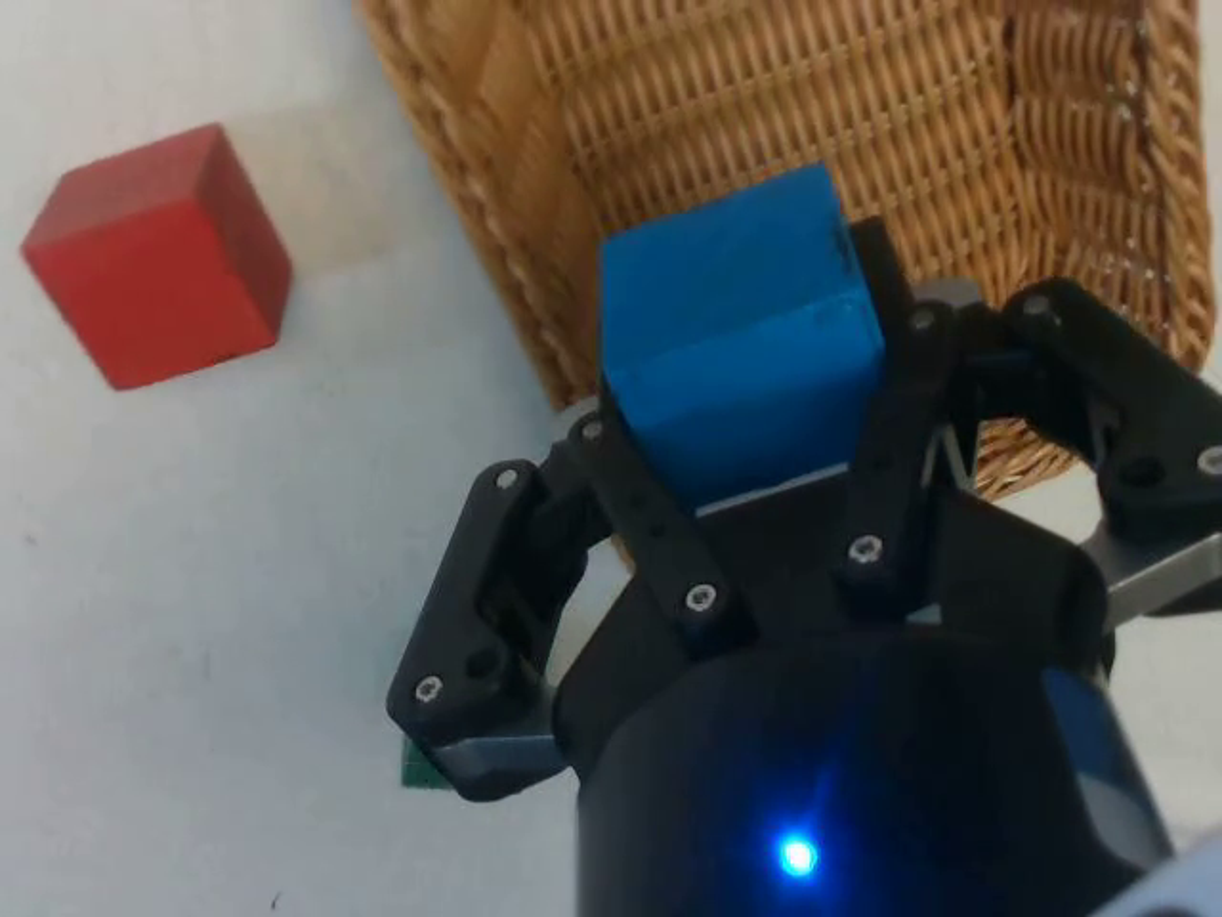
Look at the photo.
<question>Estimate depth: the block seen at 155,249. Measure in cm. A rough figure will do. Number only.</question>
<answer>31</answer>
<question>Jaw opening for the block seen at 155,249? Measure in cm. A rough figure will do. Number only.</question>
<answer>6</answer>
